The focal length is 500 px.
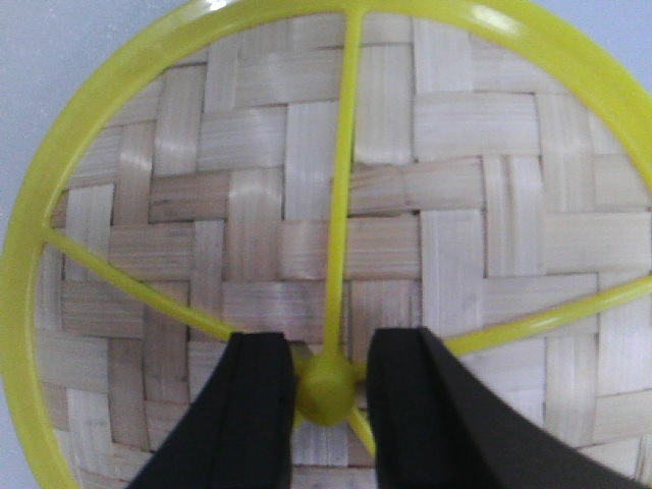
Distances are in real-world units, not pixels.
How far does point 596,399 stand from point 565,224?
0.048 m

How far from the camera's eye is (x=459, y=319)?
0.129 metres

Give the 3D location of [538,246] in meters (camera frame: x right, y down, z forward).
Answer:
(0.056, 0.003, 0.132)

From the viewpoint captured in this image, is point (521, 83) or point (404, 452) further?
point (521, 83)

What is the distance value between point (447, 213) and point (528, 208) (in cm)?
2.2

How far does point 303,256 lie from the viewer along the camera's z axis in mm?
131

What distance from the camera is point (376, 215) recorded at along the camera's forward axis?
0.129 metres

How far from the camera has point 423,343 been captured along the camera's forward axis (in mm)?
105

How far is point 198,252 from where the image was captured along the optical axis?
13.7 centimetres

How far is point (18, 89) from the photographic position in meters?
0.174

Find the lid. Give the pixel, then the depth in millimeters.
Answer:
[428, 203], 130 millimeters

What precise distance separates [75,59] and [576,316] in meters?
0.174

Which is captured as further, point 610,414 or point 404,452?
point 610,414

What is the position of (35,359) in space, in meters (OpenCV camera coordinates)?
(-0.090, 0.039, 0.158)

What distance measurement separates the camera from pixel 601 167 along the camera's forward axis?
13.5 cm

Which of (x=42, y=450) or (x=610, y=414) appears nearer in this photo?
(x=610, y=414)

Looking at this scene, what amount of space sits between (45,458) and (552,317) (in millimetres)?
160

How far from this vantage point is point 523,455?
0.070 m
